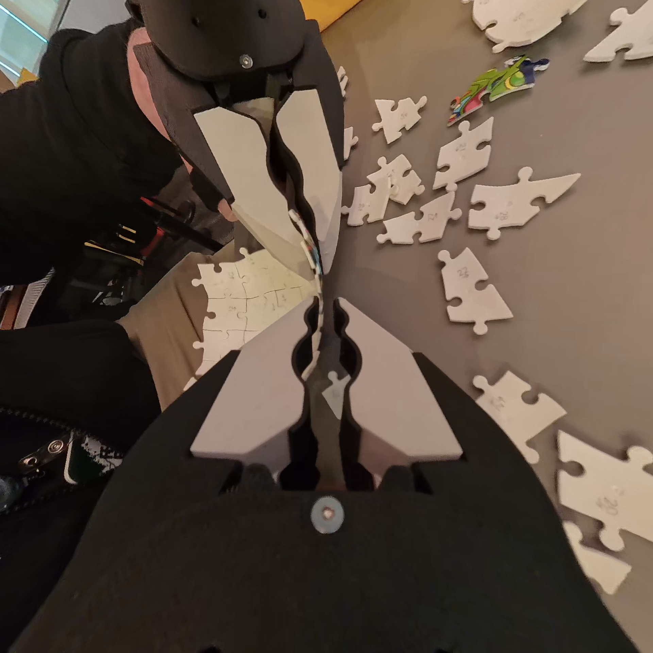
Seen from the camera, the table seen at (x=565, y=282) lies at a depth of 12 cm.
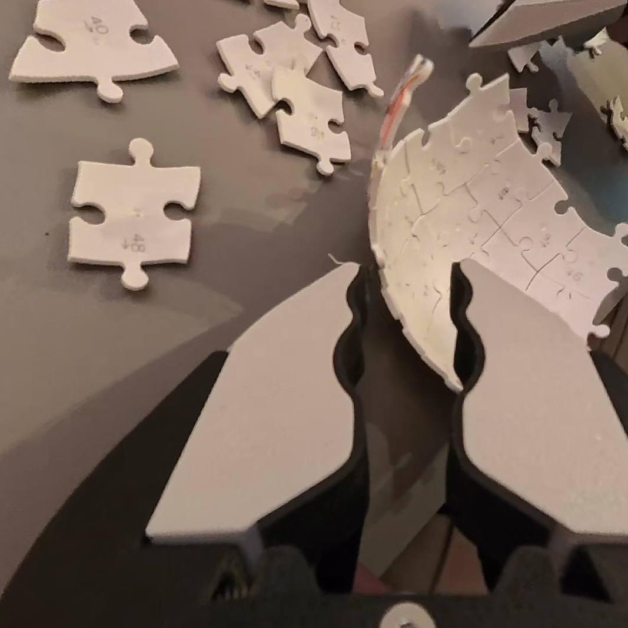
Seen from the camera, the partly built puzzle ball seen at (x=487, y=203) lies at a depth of 17 cm.
